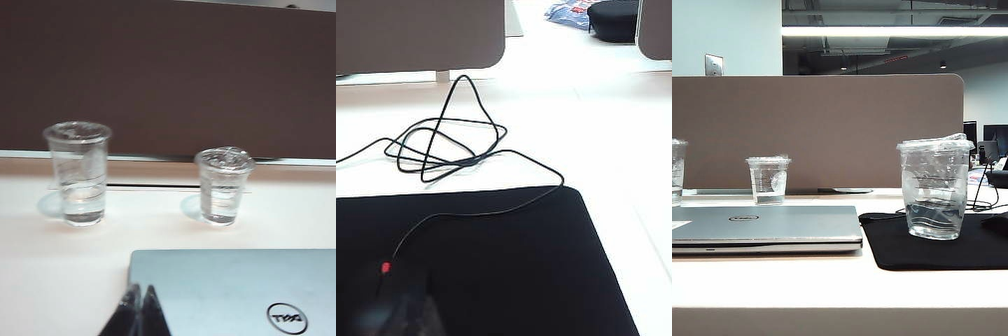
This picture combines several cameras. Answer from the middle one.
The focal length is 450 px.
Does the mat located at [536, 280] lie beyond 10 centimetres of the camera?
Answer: yes
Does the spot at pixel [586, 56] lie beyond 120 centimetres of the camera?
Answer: no
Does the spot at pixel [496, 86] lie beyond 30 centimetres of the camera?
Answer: yes
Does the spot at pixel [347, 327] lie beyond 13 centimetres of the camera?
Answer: yes
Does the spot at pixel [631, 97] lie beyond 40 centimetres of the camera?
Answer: yes
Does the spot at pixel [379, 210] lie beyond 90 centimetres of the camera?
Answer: no
